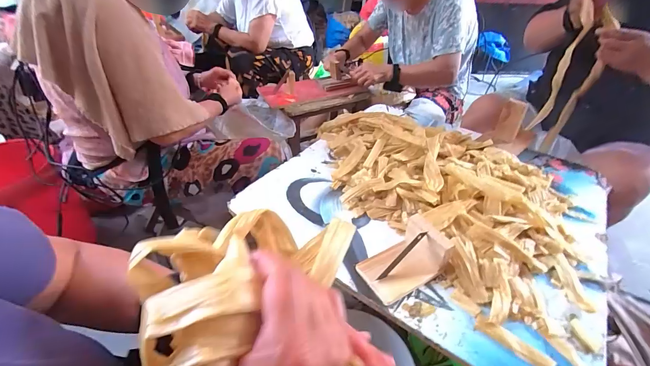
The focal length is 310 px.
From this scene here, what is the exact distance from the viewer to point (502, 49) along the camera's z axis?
231.3 cm

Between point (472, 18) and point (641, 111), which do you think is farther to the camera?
point (472, 18)

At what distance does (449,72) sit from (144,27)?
952 millimetres

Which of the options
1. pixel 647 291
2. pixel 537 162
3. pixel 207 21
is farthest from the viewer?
pixel 207 21

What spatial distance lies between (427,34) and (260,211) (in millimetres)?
1229

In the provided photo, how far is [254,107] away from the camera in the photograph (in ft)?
4.138

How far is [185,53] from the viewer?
1.418 meters

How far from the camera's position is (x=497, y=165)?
622mm

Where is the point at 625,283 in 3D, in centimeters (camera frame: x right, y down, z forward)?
(102.7, 34.4, 106.1)

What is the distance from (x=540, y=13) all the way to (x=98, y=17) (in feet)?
3.858

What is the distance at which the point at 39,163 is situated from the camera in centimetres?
84.4

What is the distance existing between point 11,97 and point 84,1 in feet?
2.950

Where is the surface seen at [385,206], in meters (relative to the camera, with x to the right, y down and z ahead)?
(0.110, 0.043, 0.568)

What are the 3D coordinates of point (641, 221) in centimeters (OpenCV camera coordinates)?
(135.7, 16.6, 133.2)

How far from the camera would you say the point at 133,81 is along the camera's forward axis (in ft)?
2.129

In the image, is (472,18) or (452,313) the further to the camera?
(472,18)

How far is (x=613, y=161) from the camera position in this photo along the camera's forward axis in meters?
0.836

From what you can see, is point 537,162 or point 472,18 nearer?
point 537,162

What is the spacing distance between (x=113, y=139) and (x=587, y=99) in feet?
4.026

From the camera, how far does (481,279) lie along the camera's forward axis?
445 mm

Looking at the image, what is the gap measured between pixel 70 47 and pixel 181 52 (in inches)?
34.05

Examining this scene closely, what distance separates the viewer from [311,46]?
5.991 ft

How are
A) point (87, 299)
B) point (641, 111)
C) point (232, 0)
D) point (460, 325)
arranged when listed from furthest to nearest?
1. point (232, 0)
2. point (641, 111)
3. point (460, 325)
4. point (87, 299)
